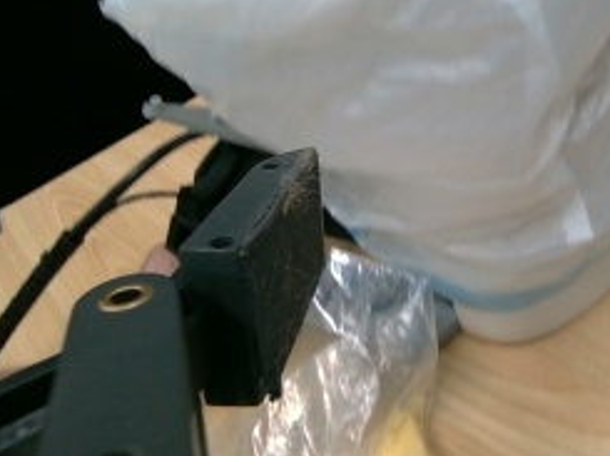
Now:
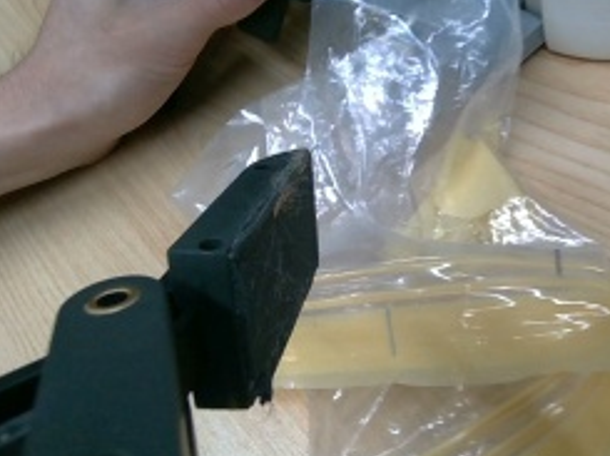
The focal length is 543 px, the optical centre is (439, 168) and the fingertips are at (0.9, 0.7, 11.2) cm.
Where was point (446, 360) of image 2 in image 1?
out of view
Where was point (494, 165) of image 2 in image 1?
[415, 434]
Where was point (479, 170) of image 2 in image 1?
[406, 438]
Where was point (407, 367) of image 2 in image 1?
out of view
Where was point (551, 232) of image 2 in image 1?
out of view
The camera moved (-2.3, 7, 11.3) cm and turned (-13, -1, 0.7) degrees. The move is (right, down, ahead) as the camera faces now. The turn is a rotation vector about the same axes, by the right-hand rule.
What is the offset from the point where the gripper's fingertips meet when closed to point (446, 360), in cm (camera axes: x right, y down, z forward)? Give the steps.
Same point in image 1: out of view, so can't triangulate
Depth by eye ≈ 14.5 cm
Right of the camera = (x - centre x) · depth / focal length = (446 - 439) · 14.5 / 543 = 0.2 cm
Down from the camera = (y - centre y) · depth / focal length = (360 - 168) · 14.5 / 543 = 5.1 cm
From the fingertips = (right, down, depth) - fingertips = (0.2, 5.1, 14.5) - (0.9, 0.7, 11.2) = (-0.7, 4.4, 3.3) cm
If I closed now, would that point be between the fingertips? no
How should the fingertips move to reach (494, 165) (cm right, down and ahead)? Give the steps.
Same point in image 1: (415, 434)
Lens distortion: small
With the camera's turn undone = (415, 434) rotated by (13, 1, -0.7) degrees = (428, 294)
Disparity in y = 294 - 165 = 129 px
Pixels from centre = 294 - 168 = 126 px
Depth = (focal length · move down - pixels from centre · move ahead) / disparity = (543 · 7 - 126 · 11.3) / 129 = (3801 - 1423.8) / 129 = 2377.2 / 129 = 18.4 cm
Right of the camera = (x - centre x) · depth / focal length = (494 - 439) · 18.4 / 543 = 1.9 cm
Down from the camera = (y - centre y) · depth / focal length = (165 - 168) · 18.4 / 543 = -0.1 cm
From the fingertips = (right, down, depth) - fingertips = (1.9, -0.1, 18.4) - (0.9, 0.7, 11.2) = (1.0, -0.8, 7.2) cm
If I closed now, would that point be between the fingertips? no
